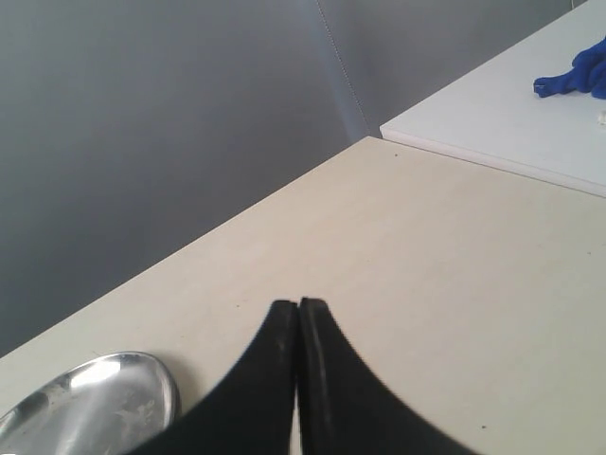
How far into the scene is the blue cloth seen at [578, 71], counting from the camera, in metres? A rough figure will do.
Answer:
approx. 0.58 metres
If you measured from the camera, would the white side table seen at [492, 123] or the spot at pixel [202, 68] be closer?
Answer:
the white side table seen at [492, 123]
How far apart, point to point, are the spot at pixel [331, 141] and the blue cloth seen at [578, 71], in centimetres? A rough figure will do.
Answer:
approx. 53 centimetres
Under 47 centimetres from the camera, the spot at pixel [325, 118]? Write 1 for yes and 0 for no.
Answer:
0
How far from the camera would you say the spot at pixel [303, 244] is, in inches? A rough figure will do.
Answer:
approx. 22 inches
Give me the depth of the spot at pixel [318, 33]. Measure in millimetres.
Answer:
approx. 938 millimetres
